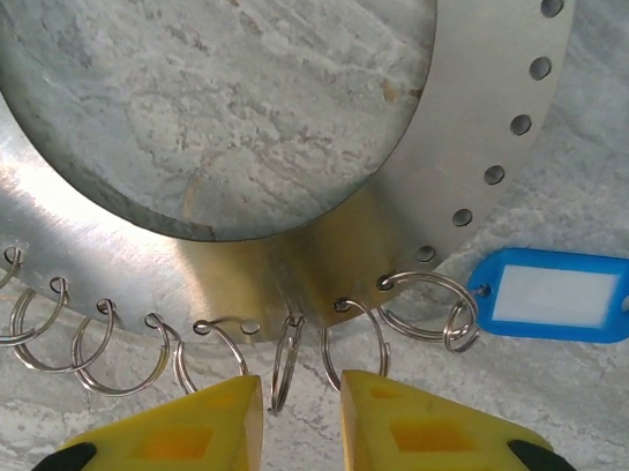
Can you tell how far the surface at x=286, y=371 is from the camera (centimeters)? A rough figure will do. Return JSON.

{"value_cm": 12}

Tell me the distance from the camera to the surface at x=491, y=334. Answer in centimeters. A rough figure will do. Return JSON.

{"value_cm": 12}

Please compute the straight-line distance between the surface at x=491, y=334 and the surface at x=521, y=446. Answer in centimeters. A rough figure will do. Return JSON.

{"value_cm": 6}

